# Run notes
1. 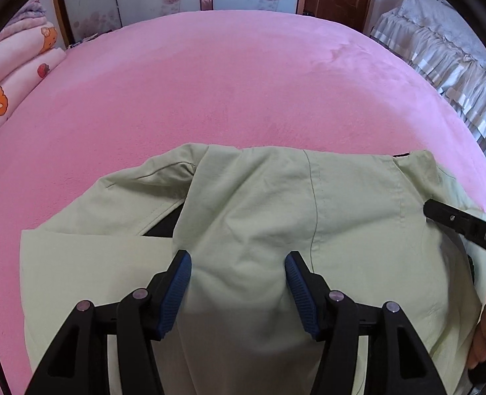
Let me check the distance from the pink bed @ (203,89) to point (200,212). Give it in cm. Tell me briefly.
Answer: About 18.2 cm apart.
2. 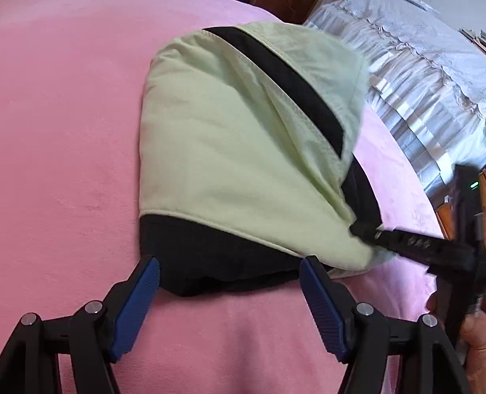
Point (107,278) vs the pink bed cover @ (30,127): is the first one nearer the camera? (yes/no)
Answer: Yes.
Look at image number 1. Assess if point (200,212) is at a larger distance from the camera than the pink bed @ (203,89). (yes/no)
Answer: No.
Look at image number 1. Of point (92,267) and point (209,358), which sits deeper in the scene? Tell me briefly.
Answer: Farther: point (92,267)
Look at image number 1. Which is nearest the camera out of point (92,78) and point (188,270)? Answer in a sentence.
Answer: Point (188,270) sits closer.
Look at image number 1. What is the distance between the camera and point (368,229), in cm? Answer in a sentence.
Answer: Point (368,229) sits about 12.1 cm away.
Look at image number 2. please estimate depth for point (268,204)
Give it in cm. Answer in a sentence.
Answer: It's about 18.6 cm away.
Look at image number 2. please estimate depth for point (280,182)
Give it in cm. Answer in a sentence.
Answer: That's 20.5 cm.
